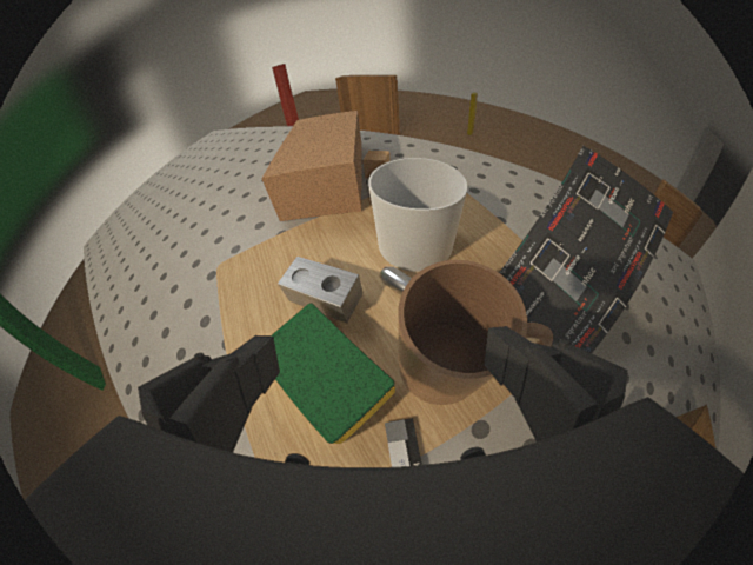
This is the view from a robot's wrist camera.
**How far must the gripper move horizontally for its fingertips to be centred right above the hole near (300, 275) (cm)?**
13.1 centimetres

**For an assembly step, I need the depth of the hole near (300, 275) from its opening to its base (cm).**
0.3 centimetres

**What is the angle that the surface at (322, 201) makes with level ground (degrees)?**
90°

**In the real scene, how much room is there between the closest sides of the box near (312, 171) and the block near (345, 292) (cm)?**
9.9 centimetres

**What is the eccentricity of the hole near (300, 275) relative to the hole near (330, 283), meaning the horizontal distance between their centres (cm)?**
3.4 centimetres

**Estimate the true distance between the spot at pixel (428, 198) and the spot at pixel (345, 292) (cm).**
15.4 centimetres

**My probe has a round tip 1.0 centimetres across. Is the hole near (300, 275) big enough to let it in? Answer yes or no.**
yes

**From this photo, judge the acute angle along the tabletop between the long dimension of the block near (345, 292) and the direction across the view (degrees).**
23°

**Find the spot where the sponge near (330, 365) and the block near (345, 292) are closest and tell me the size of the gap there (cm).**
0.6 centimetres

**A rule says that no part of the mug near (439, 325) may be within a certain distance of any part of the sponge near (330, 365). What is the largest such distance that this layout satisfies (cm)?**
0.9 centimetres

